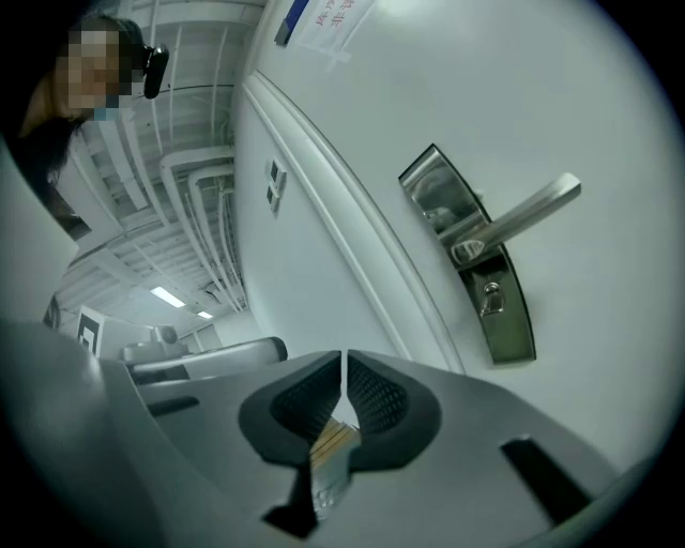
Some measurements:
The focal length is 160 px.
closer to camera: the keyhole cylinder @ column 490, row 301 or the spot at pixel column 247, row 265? The keyhole cylinder @ column 490, row 301.
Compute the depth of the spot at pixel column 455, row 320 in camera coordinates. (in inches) ~8.7 inches.
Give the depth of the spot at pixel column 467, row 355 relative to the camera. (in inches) ~8.6 inches.
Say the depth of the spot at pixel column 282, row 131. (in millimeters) ~345 millimeters.
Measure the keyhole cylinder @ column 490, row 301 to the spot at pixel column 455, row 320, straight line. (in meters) ~0.070 meters.
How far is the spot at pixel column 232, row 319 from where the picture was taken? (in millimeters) ~4201 millimeters.
